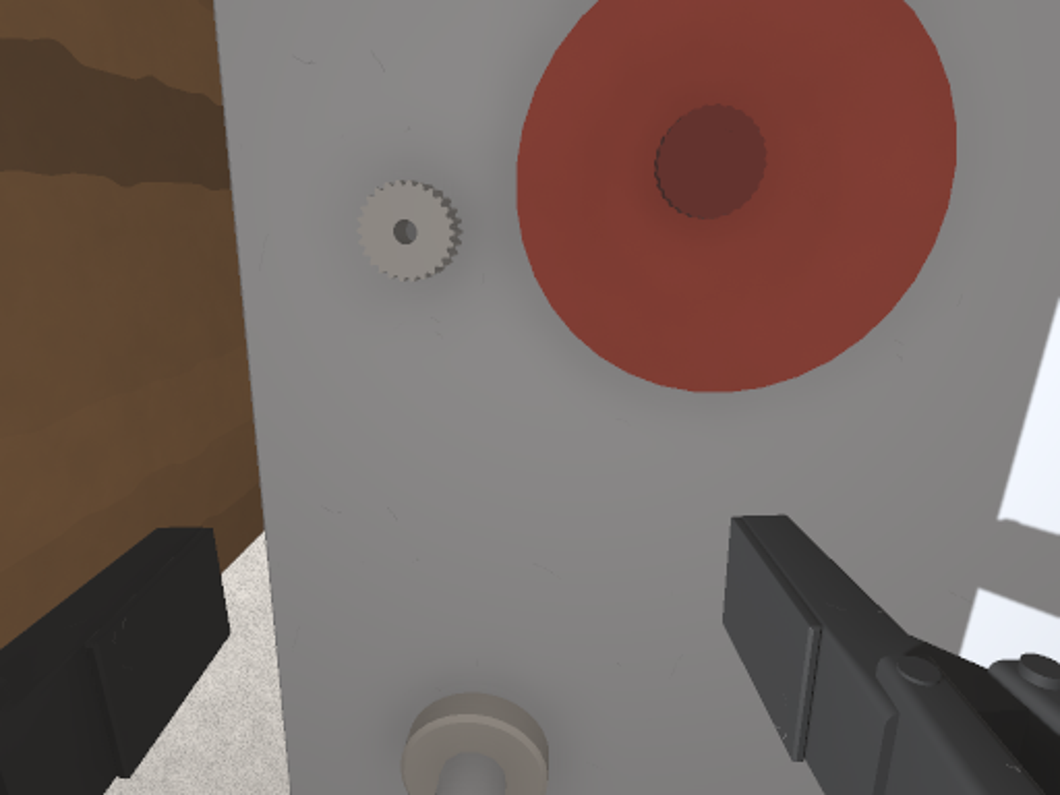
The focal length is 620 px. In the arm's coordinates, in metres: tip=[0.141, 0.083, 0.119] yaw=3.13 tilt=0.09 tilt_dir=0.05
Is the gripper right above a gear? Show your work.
Gear: pixel (394, 237)
Going straight down, the gripper lands at: (536, 355)
Offset right in the image ≈ -0.063 m
Offset up in the image ≈ 0.060 m
Image right, in the arm's axes = (cos(yaw), sin(yaw)) = (cos(3.13), sin(3.13)) = (-1.000, 0.012)
Image up, in the arm's axes = (-sin(yaw), cos(yaw)) = (-0.012, -1.000)
Move = offset right × image right + offset up × image up = -0.063 × (-1.000, 0.012) + 0.060 × (-0.012, -1.000) = (0.062, -0.061) m
Goal = tip + move = (0.141, 0.083) + (0.062, -0.061) = (0.203, 0.022) m
Length of the move = √(0.062² + (-0.061)²) = 0.087 m
Lined up (within 0.02 m)? 0.087 ≥ 0.02, so no
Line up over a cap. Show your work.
Cap: pixel (711, 162)
Going straight down, the gripper lands at: (536, 355)
Offset right in the image ≈ 0.078 m
Offset up in the image ≈ 0.090 m
Image right, in the arm's axes = (cos(yaw), sin(yaw)) = (cos(3.13), sin(3.13)) = (-1.000, 0.012)
Image up, in the arm's axes = (-sin(yaw), cos(yaw)) = (-0.012, -1.000)
Move = offset right × image right + offset up × image up = 0.078 × (-1.000, 0.012) + 0.090 × (-0.012, -1.000) = (-0.079, -0.089) m
Goal = tip + move = (0.141, 0.083) + (-0.079, -0.089) = (0.062, -0.006) m
Length of the move = √((-0.079)² + (-0.089)²) = 0.119 m
Lined up to begin with (within 0.02 m)? 0.119 ≥ 0.02, so no
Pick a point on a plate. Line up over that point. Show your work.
Plate: pixel (804, 220)
Going straight down, the gripper lands at: (536, 355)
Offset right in the image ≈ 0.124 m
Offset up in the image ≈ 0.065 m
Image right, in the arm's axes = (cos(yaw), sin(yaw)) = (cos(3.13), sin(3.13)) = (-1.000, 0.012)
Image up, in the arm's axes = (-sin(yaw), cos(yaw)) = (-0.012, -1.000)
Move = offset right × image right + offset up × image up = 0.124 × (-1.000, 0.012) + 0.065 × (-0.012, -1.000) = (-0.125, -0.064) m
Goal = tip + move = (0.141, 0.083) + (-0.125, -0.064) = (0.016, 0.019) m
Length of the move = √((-0.125)² + (-0.064)²) = 0.140 m
Lined up to begin with (within 0.02 m)? 0.140 ≥ 0.02, so no
